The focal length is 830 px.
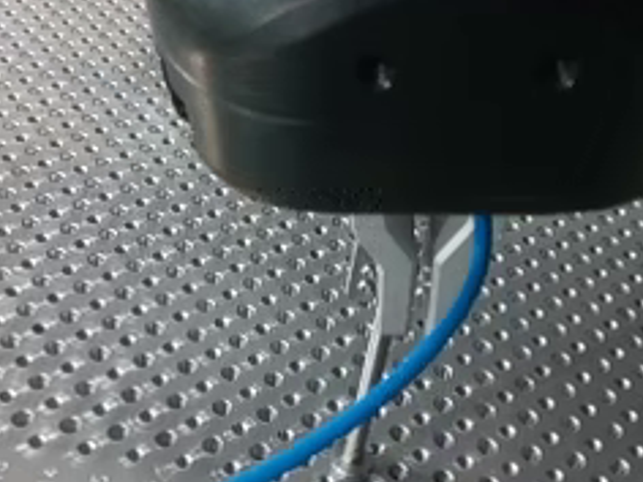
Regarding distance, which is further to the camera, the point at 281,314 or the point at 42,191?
the point at 42,191

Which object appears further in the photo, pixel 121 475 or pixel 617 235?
pixel 617 235

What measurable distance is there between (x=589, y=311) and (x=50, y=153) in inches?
12.45

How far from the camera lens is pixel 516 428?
373 mm

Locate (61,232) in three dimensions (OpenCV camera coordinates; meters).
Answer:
(-0.136, -0.004, 0.441)

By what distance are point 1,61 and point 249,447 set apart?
0.336m

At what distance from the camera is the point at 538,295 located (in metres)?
0.441

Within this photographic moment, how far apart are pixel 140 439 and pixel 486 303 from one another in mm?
190

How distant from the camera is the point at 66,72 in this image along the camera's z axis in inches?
21.78

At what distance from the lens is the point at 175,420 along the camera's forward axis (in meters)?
0.358

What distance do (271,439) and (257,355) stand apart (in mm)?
49

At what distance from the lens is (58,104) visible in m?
0.525

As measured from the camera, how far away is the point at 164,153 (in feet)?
1.635

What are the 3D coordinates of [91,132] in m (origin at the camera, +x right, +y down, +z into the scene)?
(-0.138, -0.065, 0.507)

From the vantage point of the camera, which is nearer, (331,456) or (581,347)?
(331,456)

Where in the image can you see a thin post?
[363,423]

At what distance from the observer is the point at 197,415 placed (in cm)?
36.1

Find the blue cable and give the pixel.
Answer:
(317, 434)

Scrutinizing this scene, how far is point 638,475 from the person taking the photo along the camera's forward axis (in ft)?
1.182
